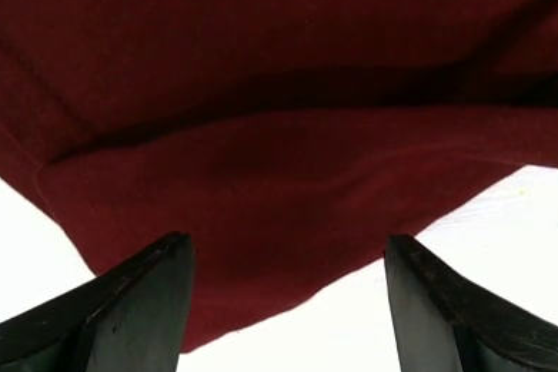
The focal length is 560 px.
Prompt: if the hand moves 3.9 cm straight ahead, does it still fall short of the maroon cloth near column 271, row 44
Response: Yes

